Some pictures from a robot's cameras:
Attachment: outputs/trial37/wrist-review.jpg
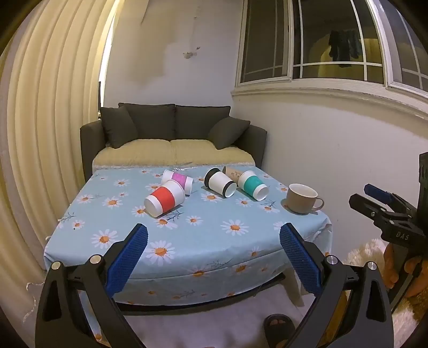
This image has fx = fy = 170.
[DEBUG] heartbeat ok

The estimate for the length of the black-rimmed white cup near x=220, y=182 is 111 mm.
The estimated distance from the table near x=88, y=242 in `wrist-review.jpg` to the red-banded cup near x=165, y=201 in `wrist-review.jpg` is 214 mm.
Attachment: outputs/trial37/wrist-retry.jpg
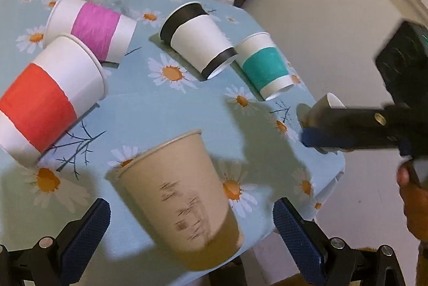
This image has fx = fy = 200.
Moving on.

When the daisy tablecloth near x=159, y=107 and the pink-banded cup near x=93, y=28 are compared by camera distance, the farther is the daisy tablecloth.
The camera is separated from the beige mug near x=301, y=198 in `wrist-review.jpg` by 440 mm.
